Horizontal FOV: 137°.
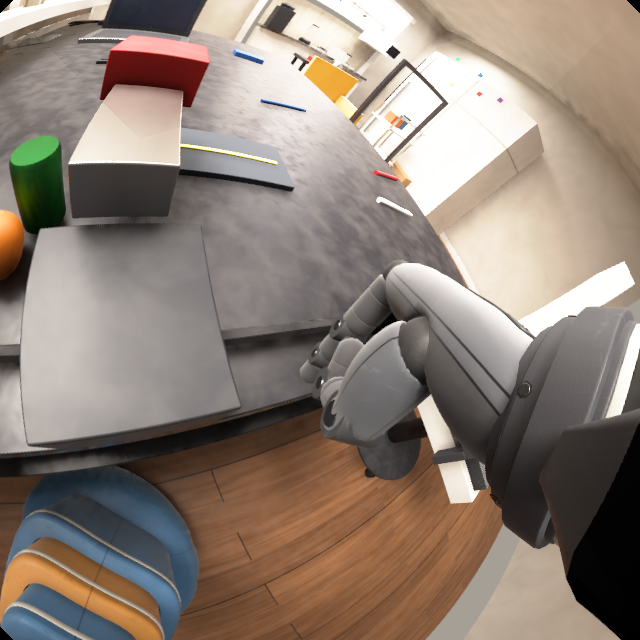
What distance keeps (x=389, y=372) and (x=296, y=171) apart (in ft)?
1.674

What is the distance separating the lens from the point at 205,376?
15.0 centimetres

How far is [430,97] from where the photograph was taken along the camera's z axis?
2.315 meters

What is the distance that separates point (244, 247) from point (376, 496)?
1274 millimetres

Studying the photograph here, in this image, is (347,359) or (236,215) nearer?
(347,359)

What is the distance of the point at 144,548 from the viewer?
331 mm

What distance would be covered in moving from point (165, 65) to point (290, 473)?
117.1 centimetres

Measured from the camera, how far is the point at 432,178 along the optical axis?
8.479 feet

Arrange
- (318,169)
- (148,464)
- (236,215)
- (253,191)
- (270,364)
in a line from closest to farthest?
(270,364) → (236,215) → (253,191) → (318,169) → (148,464)

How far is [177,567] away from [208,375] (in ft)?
2.486

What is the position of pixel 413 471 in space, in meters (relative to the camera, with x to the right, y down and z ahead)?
(0.527, 0.854, 1.276)

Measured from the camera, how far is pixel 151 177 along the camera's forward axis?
0.443 feet

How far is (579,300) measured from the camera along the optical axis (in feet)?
1.402

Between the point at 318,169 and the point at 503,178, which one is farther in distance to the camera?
the point at 503,178

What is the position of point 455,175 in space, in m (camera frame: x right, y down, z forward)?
(1.481, -1.579, 2.363)

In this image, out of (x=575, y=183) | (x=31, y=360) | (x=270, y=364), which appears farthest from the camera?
(x=575, y=183)

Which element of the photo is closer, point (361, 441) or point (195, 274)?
point (361, 441)

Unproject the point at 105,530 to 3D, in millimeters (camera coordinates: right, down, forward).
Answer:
(-432, 424, 289)

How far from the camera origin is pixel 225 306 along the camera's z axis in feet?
0.880

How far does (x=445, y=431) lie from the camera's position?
2.430 ft

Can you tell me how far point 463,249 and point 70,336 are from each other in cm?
379.7

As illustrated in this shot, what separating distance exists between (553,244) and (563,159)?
3.676 ft

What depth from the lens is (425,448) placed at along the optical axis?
1.407 meters
